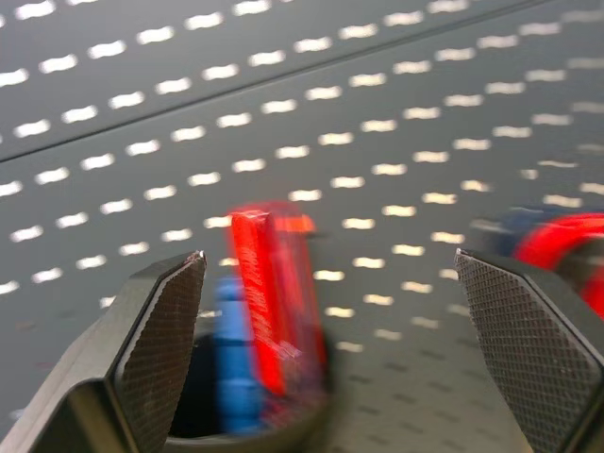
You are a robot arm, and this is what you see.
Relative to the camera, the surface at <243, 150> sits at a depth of 21.0 cm.
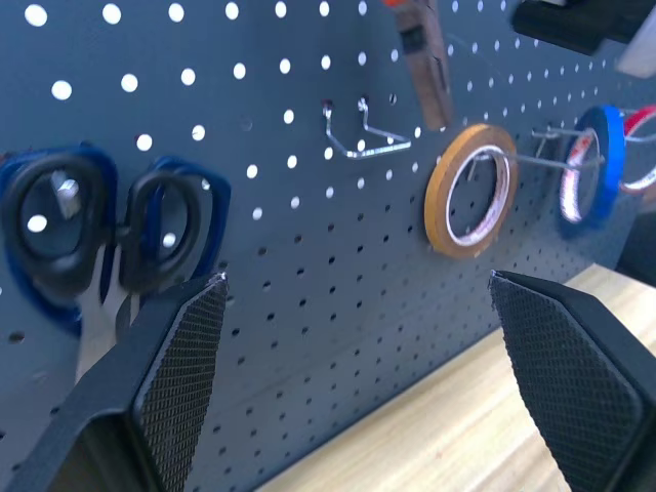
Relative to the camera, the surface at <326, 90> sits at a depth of 20.3 cm.
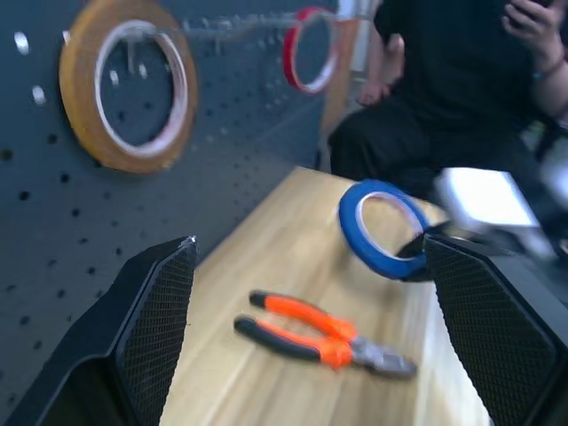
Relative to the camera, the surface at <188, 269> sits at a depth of 9.5 cm.
